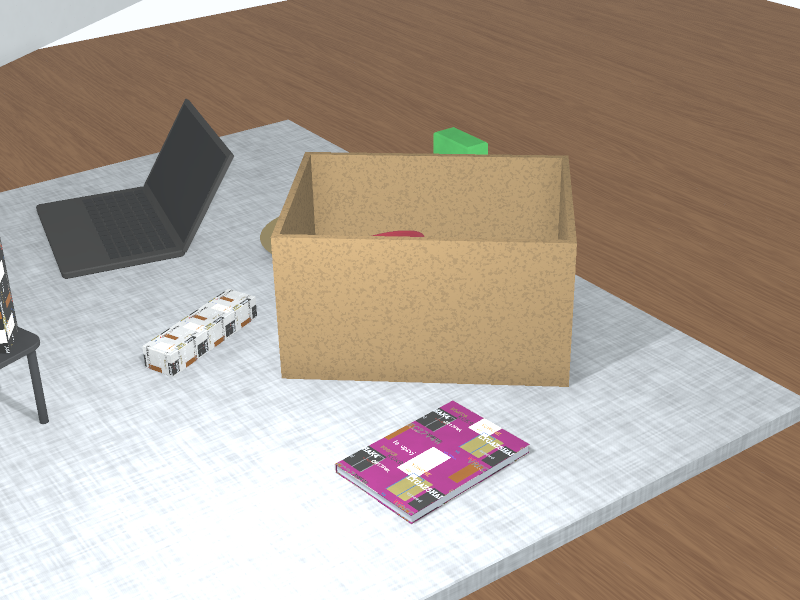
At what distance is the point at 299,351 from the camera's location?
5.544 ft

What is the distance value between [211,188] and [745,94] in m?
3.684

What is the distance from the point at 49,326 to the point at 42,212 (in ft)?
1.337

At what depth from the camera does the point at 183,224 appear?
2.078m

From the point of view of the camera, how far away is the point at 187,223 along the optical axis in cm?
206.5

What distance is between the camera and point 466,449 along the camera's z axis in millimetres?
1535

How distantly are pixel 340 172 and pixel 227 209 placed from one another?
1.364 feet

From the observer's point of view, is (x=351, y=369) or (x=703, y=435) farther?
(x=351, y=369)

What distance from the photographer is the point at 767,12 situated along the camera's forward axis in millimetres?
6259

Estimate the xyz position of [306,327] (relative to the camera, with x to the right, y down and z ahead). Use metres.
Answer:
(-0.128, 0.038, 1.670)

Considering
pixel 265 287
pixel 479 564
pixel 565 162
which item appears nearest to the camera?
pixel 479 564

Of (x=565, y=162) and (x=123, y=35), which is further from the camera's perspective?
(x=123, y=35)

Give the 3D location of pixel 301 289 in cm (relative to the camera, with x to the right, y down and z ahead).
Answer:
(-13.2, -1.4, 164.2)

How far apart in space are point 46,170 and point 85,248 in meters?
2.678

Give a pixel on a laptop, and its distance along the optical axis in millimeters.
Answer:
[143,210], 2194 millimeters

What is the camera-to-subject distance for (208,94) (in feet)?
17.420

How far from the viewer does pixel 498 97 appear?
17.076 ft

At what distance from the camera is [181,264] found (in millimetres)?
2030
